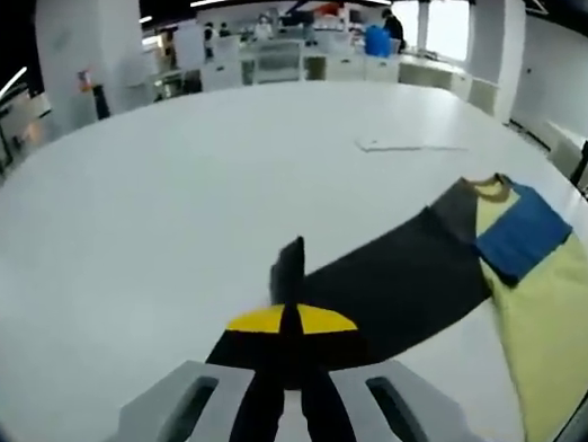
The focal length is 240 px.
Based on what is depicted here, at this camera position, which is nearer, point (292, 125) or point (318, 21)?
point (292, 125)

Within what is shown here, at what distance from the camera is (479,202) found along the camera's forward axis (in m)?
0.296

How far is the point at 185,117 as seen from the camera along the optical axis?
601 millimetres

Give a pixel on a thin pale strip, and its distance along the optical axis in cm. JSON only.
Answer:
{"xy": [412, 148], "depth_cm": 42.2}

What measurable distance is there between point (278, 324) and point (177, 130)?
0.597m

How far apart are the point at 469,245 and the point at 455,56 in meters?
5.719

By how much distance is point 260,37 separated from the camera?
4.433 metres

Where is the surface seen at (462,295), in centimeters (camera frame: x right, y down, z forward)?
(17.6, 8.2, 19.7)

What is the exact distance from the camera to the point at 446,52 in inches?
138.31

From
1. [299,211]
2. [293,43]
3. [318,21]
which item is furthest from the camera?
[318,21]

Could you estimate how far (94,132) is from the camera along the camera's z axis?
0.658 metres

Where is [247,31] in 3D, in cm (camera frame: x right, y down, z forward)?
(-115.5, -469.5, 449.0)

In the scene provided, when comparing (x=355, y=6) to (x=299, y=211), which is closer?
(x=299, y=211)

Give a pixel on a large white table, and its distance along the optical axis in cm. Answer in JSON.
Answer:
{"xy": [144, 188], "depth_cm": 35.3}

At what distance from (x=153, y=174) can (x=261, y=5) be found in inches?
251.07

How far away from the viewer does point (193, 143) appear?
0.463 metres

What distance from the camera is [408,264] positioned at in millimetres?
232

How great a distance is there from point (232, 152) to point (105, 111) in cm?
224.5

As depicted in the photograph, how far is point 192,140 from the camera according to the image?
1.563 feet
